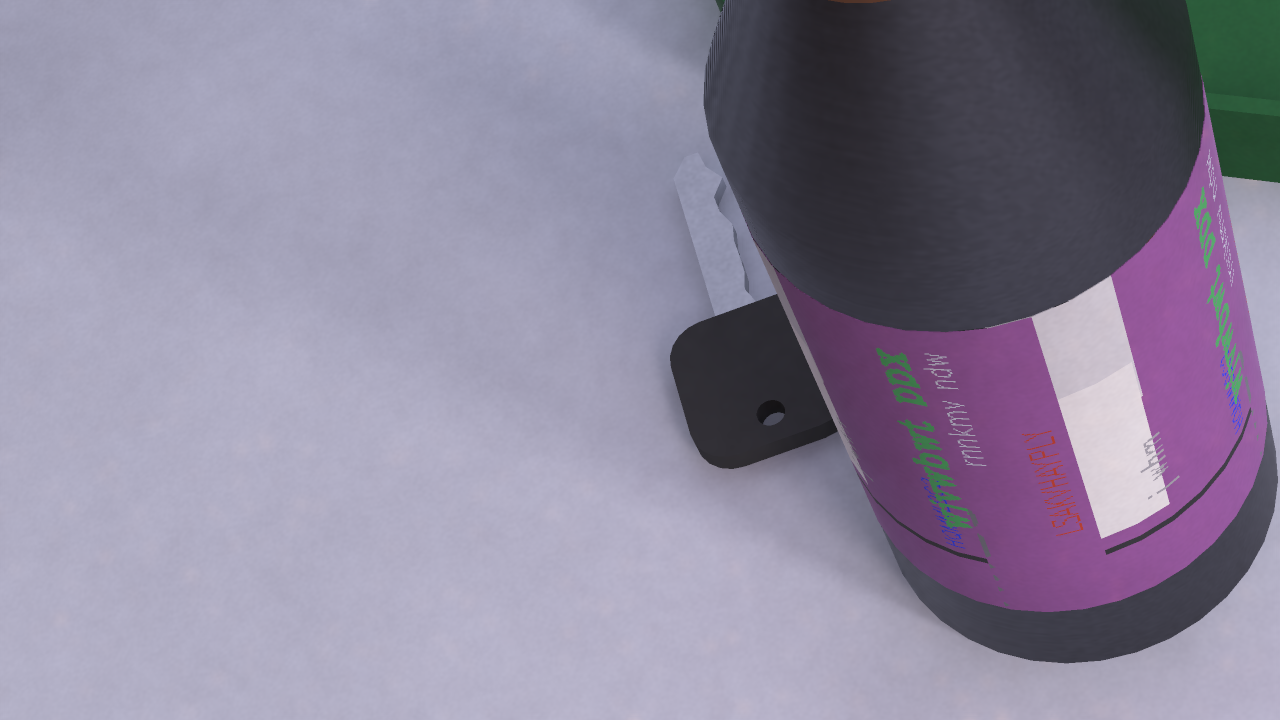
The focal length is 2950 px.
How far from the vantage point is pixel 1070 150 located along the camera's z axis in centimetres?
29.3

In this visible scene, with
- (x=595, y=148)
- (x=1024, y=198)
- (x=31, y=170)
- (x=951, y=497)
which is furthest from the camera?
(x=31, y=170)

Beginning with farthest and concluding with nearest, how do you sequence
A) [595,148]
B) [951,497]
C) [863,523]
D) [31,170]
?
1. [31,170]
2. [595,148]
3. [863,523]
4. [951,497]

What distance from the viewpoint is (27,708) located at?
0.416 m

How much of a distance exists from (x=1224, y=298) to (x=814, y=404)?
8.1 centimetres

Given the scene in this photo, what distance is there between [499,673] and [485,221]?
0.075 meters

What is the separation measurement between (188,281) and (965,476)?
0.156 meters

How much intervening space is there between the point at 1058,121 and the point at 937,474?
6.0cm

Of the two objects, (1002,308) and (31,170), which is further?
(31,170)

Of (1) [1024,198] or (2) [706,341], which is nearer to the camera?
(1) [1024,198]

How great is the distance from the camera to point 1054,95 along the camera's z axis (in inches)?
11.41

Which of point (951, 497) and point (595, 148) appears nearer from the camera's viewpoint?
point (951, 497)

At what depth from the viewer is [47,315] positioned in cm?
45.2

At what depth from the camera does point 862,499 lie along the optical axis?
0.396 m

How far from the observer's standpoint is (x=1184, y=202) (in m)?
0.311

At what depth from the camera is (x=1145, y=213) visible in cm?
30.4

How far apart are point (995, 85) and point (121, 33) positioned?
8.94 inches

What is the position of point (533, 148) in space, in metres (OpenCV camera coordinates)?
(-0.016, -0.032, 0.443)

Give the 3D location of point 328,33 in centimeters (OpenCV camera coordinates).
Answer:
(-4.9, -5.2, 46.6)

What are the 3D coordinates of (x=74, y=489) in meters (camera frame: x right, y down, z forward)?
(-0.083, 0.019, 0.433)

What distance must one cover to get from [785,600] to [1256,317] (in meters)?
0.073

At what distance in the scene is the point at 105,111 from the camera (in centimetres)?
47.1

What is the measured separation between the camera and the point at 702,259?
1.377 feet
